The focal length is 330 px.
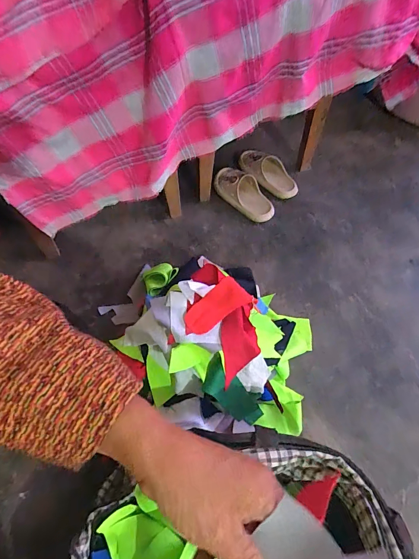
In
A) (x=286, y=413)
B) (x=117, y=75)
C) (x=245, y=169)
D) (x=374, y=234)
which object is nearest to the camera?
(x=117, y=75)

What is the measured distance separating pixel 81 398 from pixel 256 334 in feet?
1.53

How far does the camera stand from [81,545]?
440 millimetres

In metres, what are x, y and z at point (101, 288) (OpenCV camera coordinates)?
(-0.271, 0.023, 0.835)

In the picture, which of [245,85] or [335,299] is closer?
[245,85]

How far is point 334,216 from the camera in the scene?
962mm

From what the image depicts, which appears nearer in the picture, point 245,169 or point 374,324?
point 374,324

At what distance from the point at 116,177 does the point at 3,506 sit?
0.66m

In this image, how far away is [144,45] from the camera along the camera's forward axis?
56.0 cm

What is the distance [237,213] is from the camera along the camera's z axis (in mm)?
969

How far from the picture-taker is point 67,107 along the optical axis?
60.7 cm

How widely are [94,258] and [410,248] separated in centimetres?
85.7

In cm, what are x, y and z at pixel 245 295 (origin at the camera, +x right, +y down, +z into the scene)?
(6.7, 3.1, 62.4)

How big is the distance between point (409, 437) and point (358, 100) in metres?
0.89

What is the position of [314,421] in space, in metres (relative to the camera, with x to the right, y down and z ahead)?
(0.210, 0.284, 0.668)

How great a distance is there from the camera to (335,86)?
0.69 m

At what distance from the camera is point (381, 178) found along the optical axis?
1053 millimetres

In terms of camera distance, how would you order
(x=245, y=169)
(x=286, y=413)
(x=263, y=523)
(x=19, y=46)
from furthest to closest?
1. (x=245, y=169)
2. (x=286, y=413)
3. (x=19, y=46)
4. (x=263, y=523)

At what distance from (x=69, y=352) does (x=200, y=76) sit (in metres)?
0.57

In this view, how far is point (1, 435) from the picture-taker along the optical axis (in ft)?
0.71

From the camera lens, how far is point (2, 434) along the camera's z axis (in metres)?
0.22

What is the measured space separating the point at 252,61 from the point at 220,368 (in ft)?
1.81

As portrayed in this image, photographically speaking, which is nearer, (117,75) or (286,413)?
(117,75)
